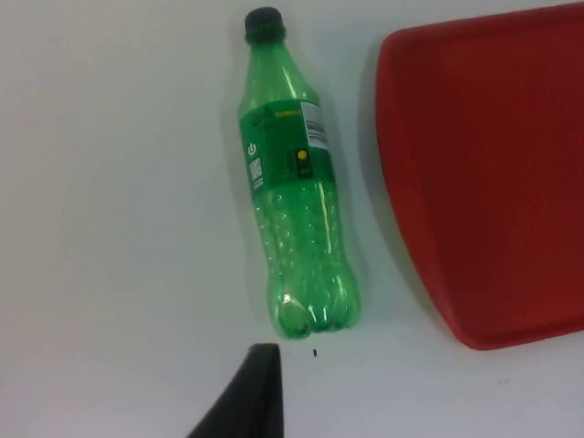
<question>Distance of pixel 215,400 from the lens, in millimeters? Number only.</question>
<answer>386</answer>
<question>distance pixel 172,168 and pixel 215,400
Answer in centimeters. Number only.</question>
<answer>17.4</answer>
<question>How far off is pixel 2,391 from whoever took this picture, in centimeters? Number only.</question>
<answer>38.0</answer>
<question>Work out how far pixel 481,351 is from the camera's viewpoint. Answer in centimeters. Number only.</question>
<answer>40.5</answer>
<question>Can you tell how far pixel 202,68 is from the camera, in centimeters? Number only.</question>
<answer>45.4</answer>
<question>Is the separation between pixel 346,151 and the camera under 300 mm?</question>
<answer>nope</answer>
